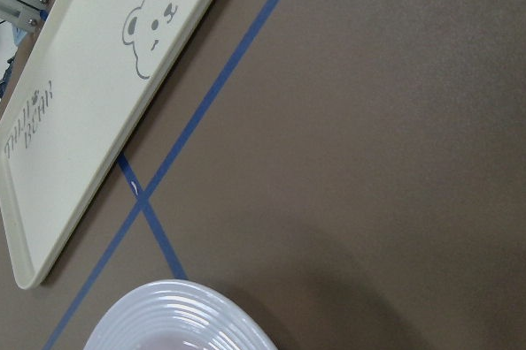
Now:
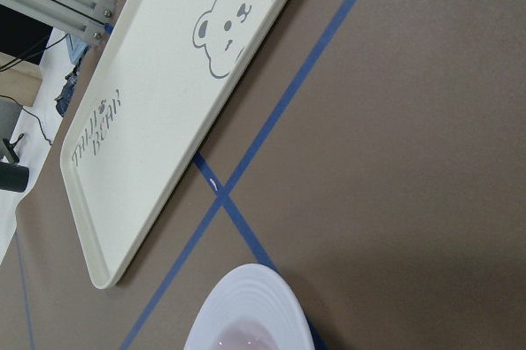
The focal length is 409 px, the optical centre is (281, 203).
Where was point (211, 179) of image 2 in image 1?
[132, 182]
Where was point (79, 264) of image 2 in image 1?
[7, 261]
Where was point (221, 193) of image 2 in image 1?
[141, 197]
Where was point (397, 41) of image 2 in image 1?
[304, 57]
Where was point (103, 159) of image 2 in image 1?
[33, 153]
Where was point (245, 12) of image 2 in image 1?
[171, 13]
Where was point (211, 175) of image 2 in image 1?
[132, 178]
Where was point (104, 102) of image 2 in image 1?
[37, 92]
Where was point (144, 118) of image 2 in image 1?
[74, 114]
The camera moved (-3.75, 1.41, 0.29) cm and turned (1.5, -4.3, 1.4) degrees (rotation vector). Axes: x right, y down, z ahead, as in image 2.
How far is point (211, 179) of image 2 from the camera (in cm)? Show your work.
In image 1: (132, 182)
Lens distortion: small
Corrected for the turn = (132, 182) rotated by (-1.5, 4.3, -1.4) degrees = (166, 196)
Shift in x = 166 − 211 = -45 px
Pixels from centre = 166 − 281 = -115 px
Depth = (focal length × move right − pixels from centre × move ahead) ÷ shift = (409 × (-3.75) − (-115) × 0.29) ÷ (-45) = (-1533.75 − (-33.35)) ÷ (-45) = -1500.4 ÷ (-45) = 33.3 cm
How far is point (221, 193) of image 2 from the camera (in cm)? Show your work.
In image 1: (141, 197)
Lens distortion: small
Corrected for the turn = (141, 197) rotated by (-1.5, 4.3, -1.4) degrees = (175, 211)
Shift in x = 175 − 221 = -46 px
Pixels from centre = 175 − 281 = -106 px
Depth = (focal length × move right − pixels from centre × move ahead) ÷ shift = (409 × (-3.75) − (-106) × 0.29) ÷ (-46) = (-1533.75 − (-30.74)) ÷ (-46) = -1503.01 ÷ (-46) = 32.7 cm
